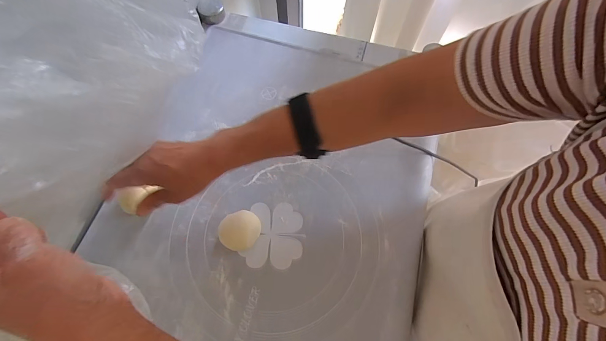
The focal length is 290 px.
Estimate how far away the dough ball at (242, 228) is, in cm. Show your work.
Edge pixels: (217, 230), (261, 230)
True span ≈ 6.2 cm
Span in the image = 261 − 217 = 44 px
Distance from the camera = focal length × true span / span in the image = 290 × 6.2 / 44 = 40.9 cm
